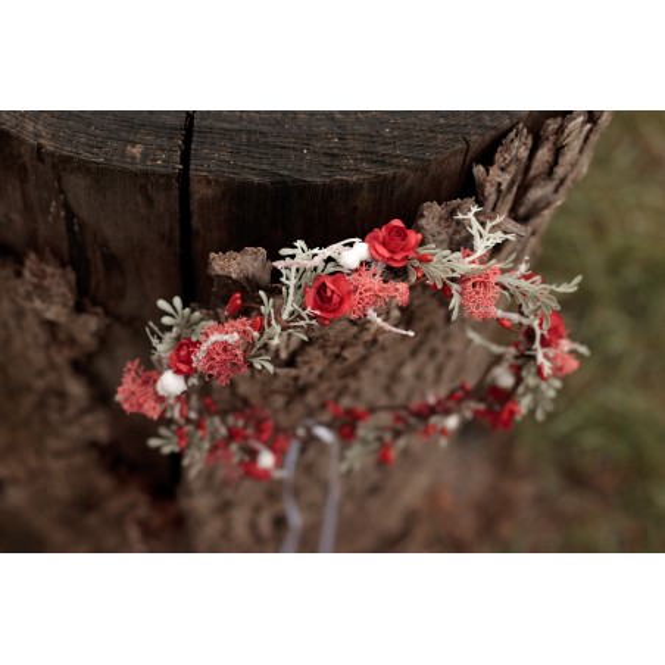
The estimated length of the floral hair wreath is 21.6 cm.
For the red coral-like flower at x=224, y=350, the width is 2.2 cm.
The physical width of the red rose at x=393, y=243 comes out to 2.4 cm.
